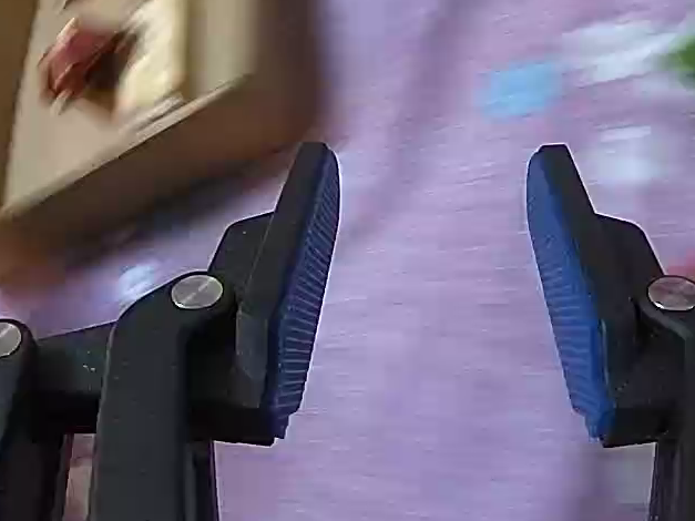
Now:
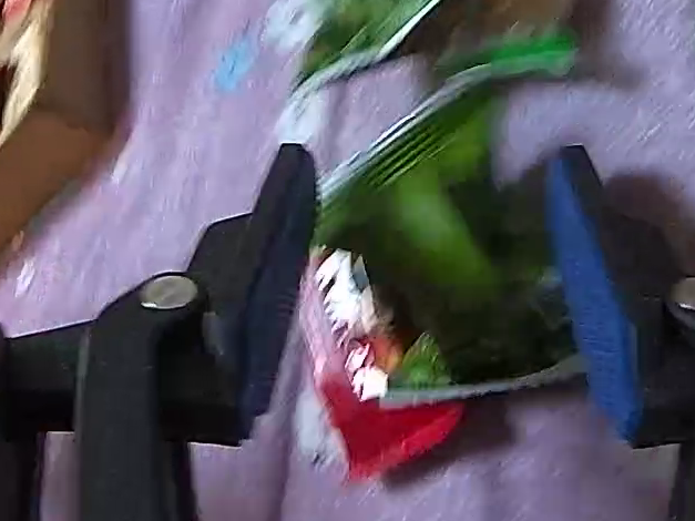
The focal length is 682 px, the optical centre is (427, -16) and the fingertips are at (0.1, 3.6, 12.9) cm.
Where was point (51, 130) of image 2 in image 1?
[234, 120]
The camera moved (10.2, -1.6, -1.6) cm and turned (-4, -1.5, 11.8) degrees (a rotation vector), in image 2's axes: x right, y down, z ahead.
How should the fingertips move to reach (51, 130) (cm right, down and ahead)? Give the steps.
Same point in image 1: (234, 120)
Lens distortion: too large to triangulate
Depth by eye: about 24.1 cm
Right of the camera: about -15.2 cm
Down from the camera: about 5.9 cm
From the fingertips = (right, down, depth) - fingertips = (-15.2, 5.9, 24.1) - (0.1, 3.6, 12.9) = (-15.3, 2.3, 11.2) cm
Between the fingers? no
